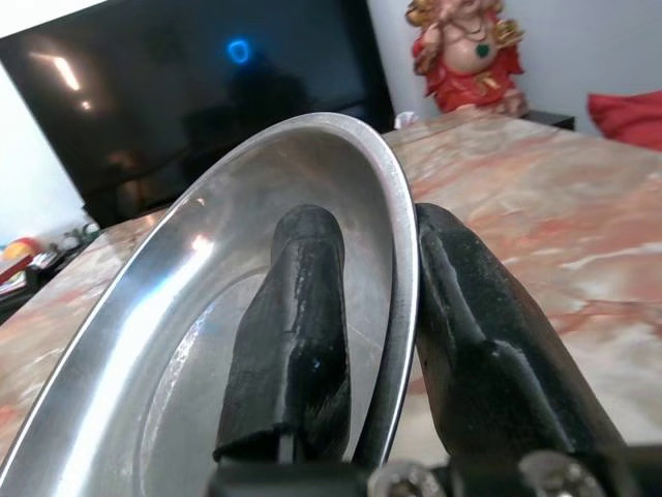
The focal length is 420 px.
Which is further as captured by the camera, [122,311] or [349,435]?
[122,311]

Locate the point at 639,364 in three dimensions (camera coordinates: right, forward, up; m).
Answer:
(0.159, 0.214, -0.063)

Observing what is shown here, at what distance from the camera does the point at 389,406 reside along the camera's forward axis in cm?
6.5

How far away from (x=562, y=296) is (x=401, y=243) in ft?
0.806

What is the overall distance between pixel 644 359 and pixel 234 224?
223mm

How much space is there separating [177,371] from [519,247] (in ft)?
0.922

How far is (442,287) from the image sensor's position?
0.224 feet

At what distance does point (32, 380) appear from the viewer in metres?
0.403

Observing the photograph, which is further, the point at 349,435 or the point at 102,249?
the point at 102,249

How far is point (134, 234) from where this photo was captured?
79.7 centimetres

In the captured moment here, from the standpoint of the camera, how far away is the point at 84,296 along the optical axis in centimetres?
58.9

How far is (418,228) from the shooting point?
0.083 metres

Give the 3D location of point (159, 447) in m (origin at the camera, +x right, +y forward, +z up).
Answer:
(-0.070, 0.170, -0.084)

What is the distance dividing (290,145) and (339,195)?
3.5cm

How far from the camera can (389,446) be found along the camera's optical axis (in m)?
0.063

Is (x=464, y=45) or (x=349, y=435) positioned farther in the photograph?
(x=464, y=45)

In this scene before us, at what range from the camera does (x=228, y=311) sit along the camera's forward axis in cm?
19.3

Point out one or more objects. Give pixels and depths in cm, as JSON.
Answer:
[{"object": "plate", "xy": [198, 311], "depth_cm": 20.7}]
